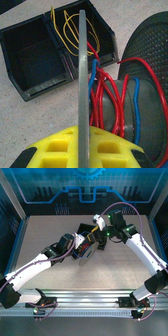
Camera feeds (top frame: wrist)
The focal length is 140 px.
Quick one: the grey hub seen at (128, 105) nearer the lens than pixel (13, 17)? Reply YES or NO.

YES.

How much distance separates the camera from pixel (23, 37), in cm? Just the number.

35.7

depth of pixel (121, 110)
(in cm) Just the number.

9.4

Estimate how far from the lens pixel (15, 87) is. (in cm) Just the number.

27.8

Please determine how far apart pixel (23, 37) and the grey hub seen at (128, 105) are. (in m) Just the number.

0.348

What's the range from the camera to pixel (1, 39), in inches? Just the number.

12.1

